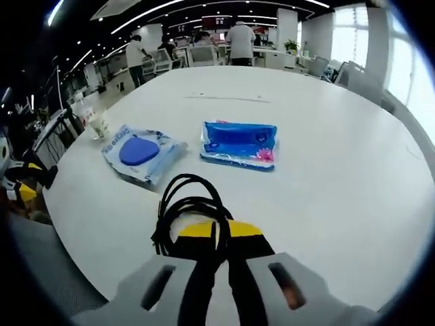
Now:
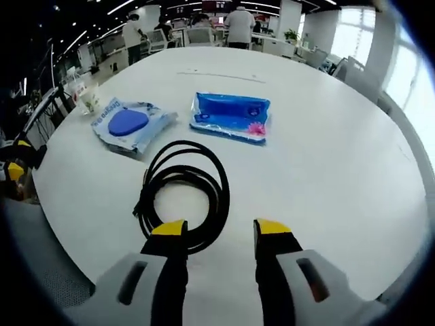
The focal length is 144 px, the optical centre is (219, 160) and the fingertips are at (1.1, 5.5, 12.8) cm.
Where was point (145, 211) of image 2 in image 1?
[162, 240]
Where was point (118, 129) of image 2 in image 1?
[130, 158]
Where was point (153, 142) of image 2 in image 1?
[165, 173]
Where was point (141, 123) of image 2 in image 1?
[152, 153]
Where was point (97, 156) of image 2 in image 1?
[109, 184]
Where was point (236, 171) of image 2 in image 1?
[247, 200]
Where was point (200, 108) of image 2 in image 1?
[209, 137]
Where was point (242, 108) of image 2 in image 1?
[250, 135]
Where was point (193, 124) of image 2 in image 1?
[203, 154]
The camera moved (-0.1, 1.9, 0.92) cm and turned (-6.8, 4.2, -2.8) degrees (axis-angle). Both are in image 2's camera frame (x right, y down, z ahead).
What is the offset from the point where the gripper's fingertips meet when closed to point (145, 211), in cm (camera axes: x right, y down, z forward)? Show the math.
In image 1: (162, 240)
Lens distortion: too large to triangulate
Depth ≈ 14.7 cm
Right of the camera ≈ -8.8 cm
Down from the camera ≈ 6.0 cm
Offset = (right, down, depth) - fingertips = (-8.8, 6.0, 14.7) - (1.1, 5.5, 12.8) = (-9.9, 0.5, 1.9) cm
Between the fingers? no
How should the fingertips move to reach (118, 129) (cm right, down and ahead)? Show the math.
In image 1: (130, 158)
Lens distortion: too large to triangulate
Depth ≈ 22.5 cm
Right of the camera ≈ -19.7 cm
Down from the camera ≈ -6.2 cm
Offset = (right, down, depth) - fingertips = (-19.7, -6.2, 22.5) - (1.1, 5.5, 12.8) = (-20.8, -11.7, 9.7) cm
Between the fingers? no
